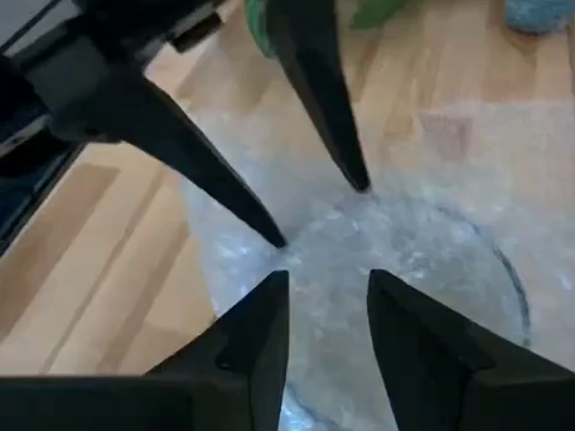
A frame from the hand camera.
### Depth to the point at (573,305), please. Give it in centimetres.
Roughly 22.7 cm from the viewpoint.

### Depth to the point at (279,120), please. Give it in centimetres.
Roughly 35.4 cm from the viewpoint.

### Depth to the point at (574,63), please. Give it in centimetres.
Roughly 33.5 cm from the viewpoint.

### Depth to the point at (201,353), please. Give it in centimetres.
Roughly 6.2 cm from the viewpoint.

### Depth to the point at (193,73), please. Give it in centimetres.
Roughly 41.3 cm from the viewpoint.

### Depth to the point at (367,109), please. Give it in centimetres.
Roughly 34.3 cm from the viewpoint.

